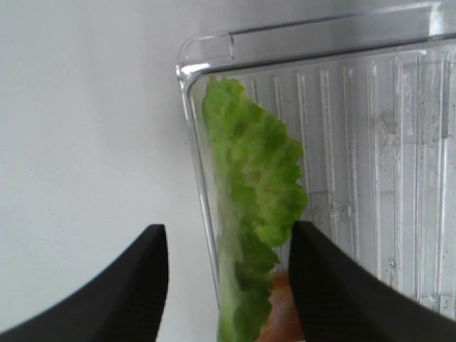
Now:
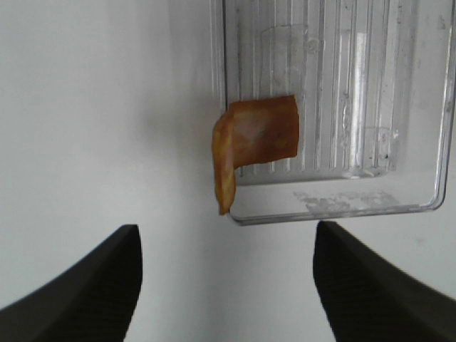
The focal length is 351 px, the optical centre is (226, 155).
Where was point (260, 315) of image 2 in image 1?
out of view
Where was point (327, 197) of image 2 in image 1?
out of view
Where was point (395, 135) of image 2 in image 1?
out of view
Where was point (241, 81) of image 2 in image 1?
hidden
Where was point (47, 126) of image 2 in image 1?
hidden
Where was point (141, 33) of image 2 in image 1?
[138, 221]
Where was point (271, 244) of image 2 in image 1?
out of view
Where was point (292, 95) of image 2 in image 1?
hidden
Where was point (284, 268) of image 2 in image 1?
out of view
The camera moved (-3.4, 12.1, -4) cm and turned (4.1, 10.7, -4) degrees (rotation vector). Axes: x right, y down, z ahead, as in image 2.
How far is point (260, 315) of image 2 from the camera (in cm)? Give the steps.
Match in image 1: out of view, so can't triangulate
Estimated depth: about 27.1 cm
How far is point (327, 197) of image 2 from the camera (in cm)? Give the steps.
Match in image 1: out of view, so can't triangulate
Estimated depth: about 25.9 cm
